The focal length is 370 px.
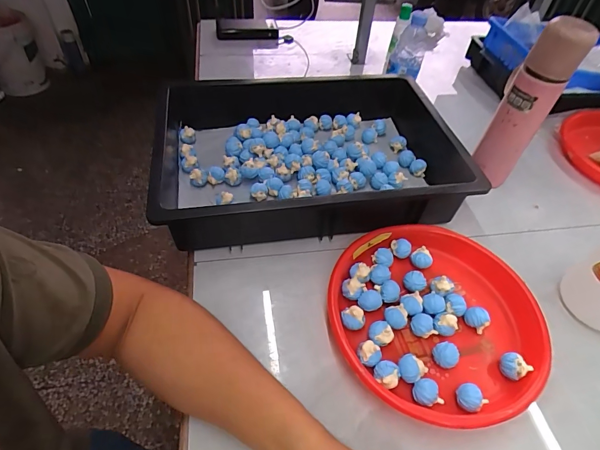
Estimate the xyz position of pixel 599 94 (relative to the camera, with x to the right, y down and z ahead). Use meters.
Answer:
(0.602, -0.263, 0.736)

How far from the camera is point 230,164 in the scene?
1.925 feet

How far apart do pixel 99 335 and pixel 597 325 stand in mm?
566

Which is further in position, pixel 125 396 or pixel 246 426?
pixel 125 396

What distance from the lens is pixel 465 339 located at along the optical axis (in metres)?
0.44

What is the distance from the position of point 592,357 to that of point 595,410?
0.06 m

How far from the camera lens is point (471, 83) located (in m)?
0.90

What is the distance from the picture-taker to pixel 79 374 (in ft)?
3.54

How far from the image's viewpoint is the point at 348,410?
391mm

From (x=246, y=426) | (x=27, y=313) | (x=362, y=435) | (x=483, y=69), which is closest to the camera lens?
(x=27, y=313)

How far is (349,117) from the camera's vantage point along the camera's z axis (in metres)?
0.69

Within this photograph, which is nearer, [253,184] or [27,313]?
[27,313]

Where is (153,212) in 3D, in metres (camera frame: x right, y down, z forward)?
(-0.169, -0.015, 0.422)

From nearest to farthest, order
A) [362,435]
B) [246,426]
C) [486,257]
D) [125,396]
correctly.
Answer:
[246,426], [362,435], [486,257], [125,396]

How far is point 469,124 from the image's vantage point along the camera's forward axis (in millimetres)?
947

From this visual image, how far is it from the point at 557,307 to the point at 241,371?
0.41m

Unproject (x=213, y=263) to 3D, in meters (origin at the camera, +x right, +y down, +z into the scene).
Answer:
(-0.117, 0.053, 0.500)

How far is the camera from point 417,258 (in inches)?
19.65

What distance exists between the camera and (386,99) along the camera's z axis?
696 mm

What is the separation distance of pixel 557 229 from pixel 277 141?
0.47m

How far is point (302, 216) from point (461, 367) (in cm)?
25.7

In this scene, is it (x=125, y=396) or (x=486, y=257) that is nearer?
(x=486, y=257)

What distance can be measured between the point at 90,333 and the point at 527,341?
1.539 feet
